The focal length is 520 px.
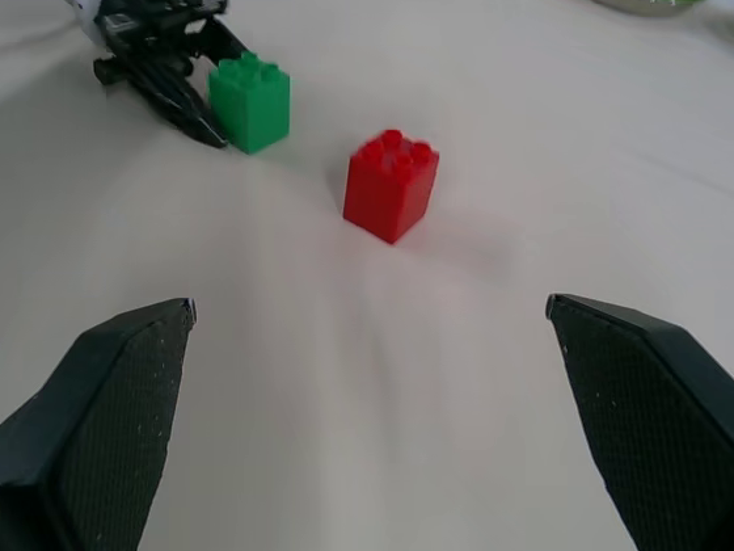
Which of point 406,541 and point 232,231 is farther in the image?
point 232,231

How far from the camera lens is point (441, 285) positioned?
234mm

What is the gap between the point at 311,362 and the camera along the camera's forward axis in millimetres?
200

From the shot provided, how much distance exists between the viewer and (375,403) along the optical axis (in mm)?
191

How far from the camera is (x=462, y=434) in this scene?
0.183 m

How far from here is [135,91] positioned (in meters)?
0.327

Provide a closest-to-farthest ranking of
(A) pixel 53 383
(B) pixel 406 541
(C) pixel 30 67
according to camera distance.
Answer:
1. (A) pixel 53 383
2. (B) pixel 406 541
3. (C) pixel 30 67

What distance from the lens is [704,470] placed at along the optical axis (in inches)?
2.45

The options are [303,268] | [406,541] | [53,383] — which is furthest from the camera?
[303,268]

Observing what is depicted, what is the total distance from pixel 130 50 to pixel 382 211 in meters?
0.171

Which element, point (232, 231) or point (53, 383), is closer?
point (53, 383)

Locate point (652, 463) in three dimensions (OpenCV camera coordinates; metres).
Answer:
(0.039, 0.026, 0.071)

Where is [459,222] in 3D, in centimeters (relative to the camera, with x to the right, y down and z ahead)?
(4.7, -2.7, 26.5)

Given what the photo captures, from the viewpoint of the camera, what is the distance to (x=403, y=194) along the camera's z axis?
226 mm

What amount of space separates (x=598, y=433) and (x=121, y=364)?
7.5 cm

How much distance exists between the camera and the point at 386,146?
23.7cm

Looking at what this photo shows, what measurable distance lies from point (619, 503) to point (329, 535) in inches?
4.06

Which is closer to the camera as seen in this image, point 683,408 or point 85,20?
point 683,408

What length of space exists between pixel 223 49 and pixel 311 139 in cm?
8.2

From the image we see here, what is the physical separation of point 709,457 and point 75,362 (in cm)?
8.0

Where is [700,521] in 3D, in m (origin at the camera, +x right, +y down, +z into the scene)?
(0.040, 0.030, 0.063)

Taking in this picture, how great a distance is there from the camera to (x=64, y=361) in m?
0.068

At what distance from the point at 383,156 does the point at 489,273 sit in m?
0.072
